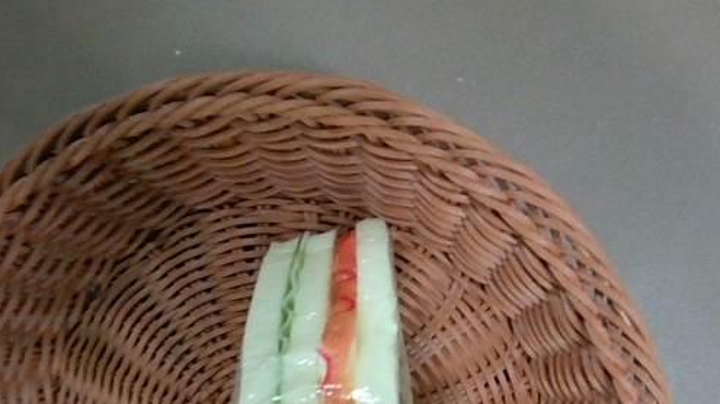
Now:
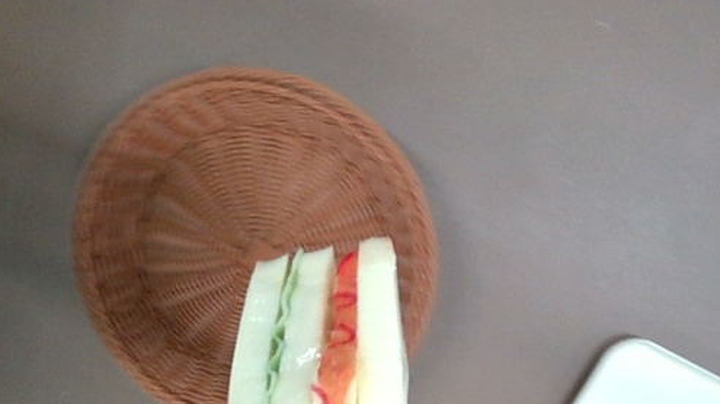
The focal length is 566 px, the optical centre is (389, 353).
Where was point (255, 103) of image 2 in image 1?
[404, 185]
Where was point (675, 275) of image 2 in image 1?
out of view
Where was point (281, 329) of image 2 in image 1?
moved
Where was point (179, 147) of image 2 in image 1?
[216, 199]
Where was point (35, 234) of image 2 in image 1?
out of view
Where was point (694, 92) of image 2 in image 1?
out of view
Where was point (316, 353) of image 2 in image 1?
moved
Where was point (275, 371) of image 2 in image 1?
moved
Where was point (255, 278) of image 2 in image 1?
moved
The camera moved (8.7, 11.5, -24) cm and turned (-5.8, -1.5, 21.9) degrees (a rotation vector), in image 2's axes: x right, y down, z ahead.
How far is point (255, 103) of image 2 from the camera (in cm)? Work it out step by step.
Same point in image 1: (404, 185)
Lens distortion: small
Without the rotation = (404, 185) rotated by (5.8, 1.5, -21.9) degrees = (342, 126)
Shift in x = 342 - 255 = 87 px
Pixels from centre = 342 - 389 = -47 px
Depth = (focal length × move right - pixels from centre × move ahead) / shift = (566 × 8.7 - (-47) × (-24)) / 87 = (4924.2 - 1128) / 87 = 3796.2 / 87 = 43.6 cm
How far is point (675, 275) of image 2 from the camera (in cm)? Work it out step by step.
Same point in image 1: out of view, so can't triangulate
Depth by eye ≈ 50.6 cm
